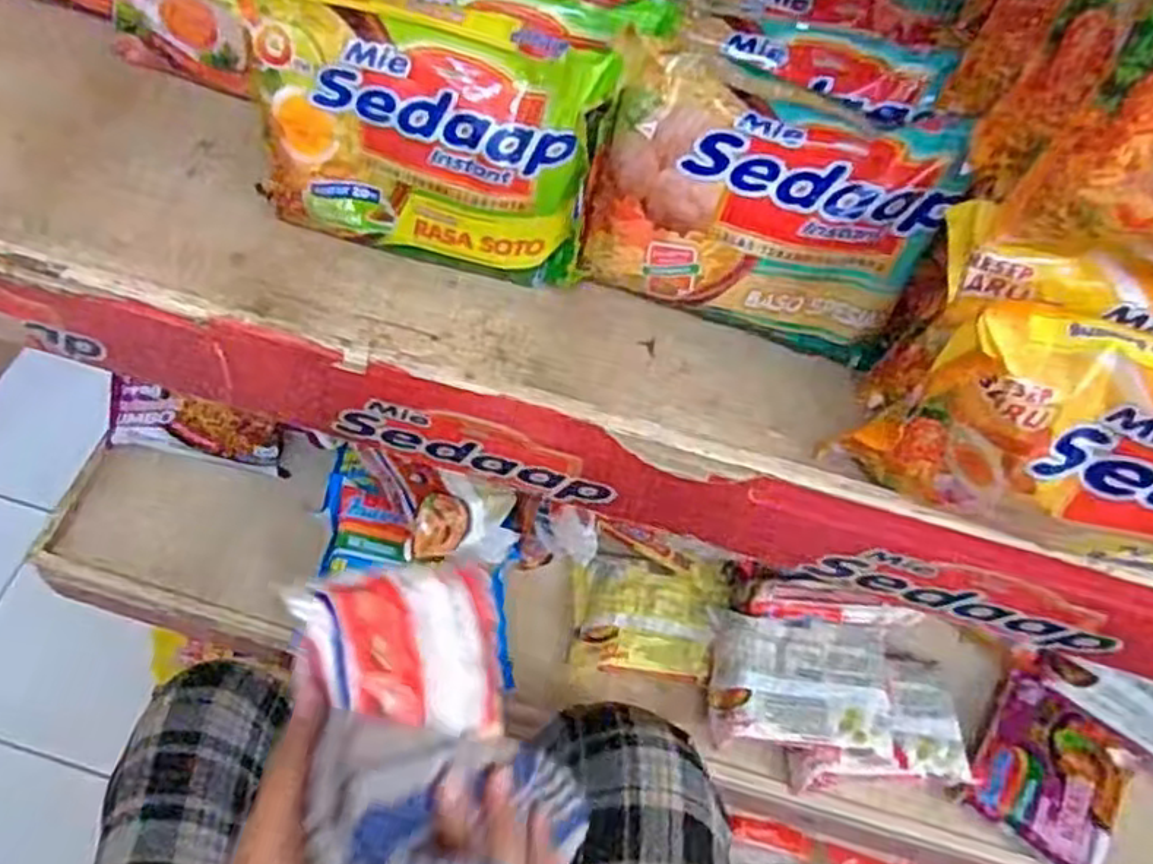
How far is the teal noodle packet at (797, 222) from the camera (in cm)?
33.6
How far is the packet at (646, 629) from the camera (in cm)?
69.4
